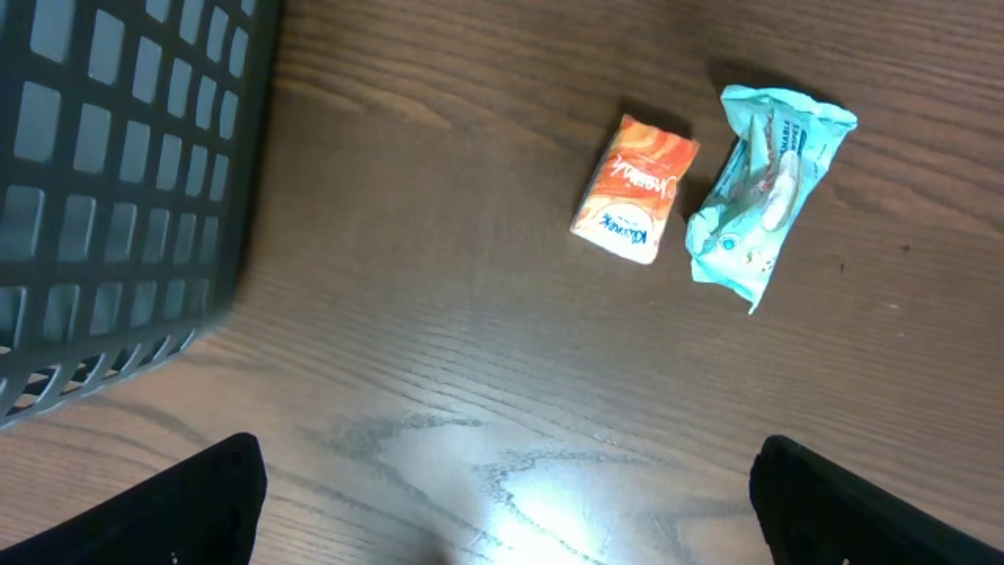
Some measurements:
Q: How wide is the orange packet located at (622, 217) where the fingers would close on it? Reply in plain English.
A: The orange packet located at (622, 217) is roughly 1.8 inches across.
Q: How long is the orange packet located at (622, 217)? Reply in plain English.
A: The physical length of the orange packet located at (622, 217) comes to roughly 2.9 inches.
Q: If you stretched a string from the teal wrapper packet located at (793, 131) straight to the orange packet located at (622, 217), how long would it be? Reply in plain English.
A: The vector from the teal wrapper packet located at (793, 131) to the orange packet located at (622, 217) has a length of 3.9 inches.
